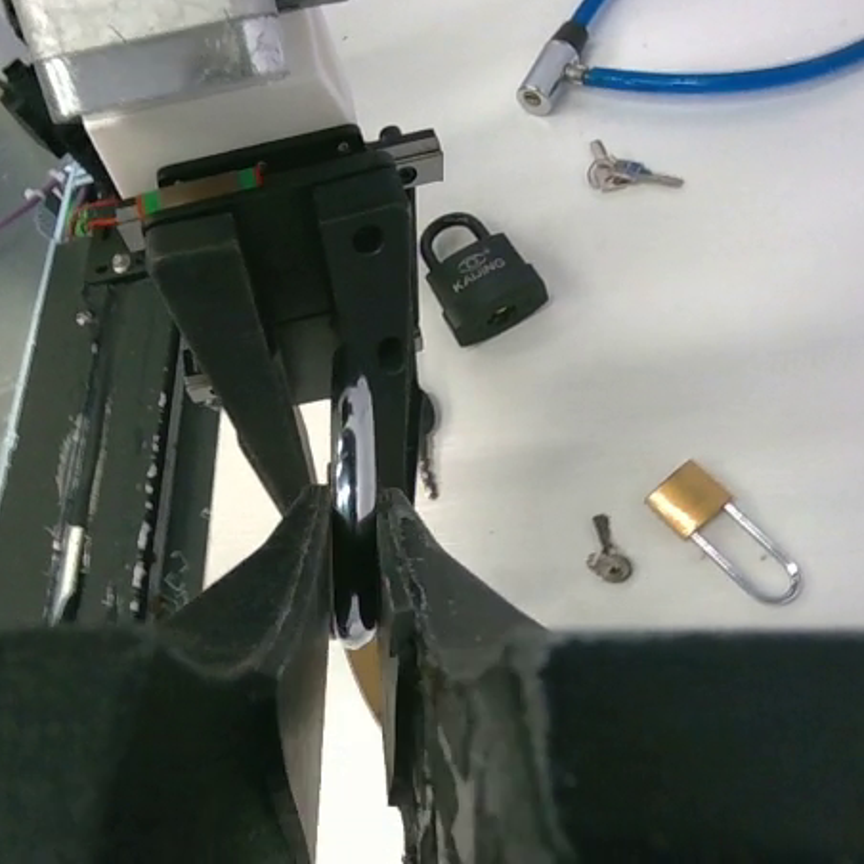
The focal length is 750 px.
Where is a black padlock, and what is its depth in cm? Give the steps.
Position in the image: (486, 285)
Opposite edges: (435, 293), (517, 252)
Apparent size = √((517 − 435)² + (293 − 252)²) = 92 px
Actual size ≈ 5.1 cm
Distance = focal length × actual size ÷ apparent size = 750 × 5.1 ÷ 92 = 41.6 cm
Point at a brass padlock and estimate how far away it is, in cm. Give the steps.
Position in the image: (689, 499)
Opposite edges: (711, 557), (748, 521)
Apparent size = √((748 − 711)² + (557 − 521)²) = 52 px
Actual size ≈ 2.5 cm
Distance = focal length × actual size ÷ apparent size = 750 × 2.5 ÷ 52 = 36.1 cm
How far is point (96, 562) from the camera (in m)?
0.460
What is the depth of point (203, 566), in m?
0.452
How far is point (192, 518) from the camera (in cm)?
47.0
